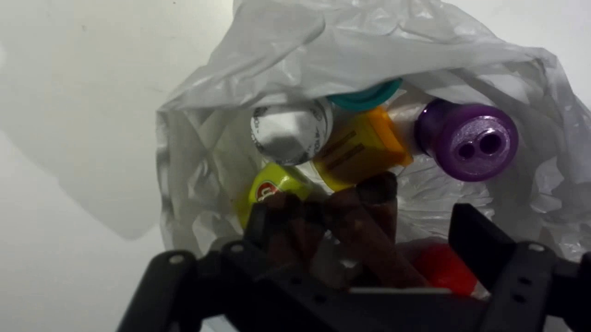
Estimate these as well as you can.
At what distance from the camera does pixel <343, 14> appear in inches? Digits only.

5.7

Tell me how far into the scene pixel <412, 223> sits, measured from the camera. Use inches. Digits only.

10.5

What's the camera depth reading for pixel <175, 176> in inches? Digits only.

6.4

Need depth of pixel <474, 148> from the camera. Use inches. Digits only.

7.5

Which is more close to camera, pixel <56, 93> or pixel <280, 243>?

pixel <280, 243>

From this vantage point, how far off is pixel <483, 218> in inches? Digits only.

5.4

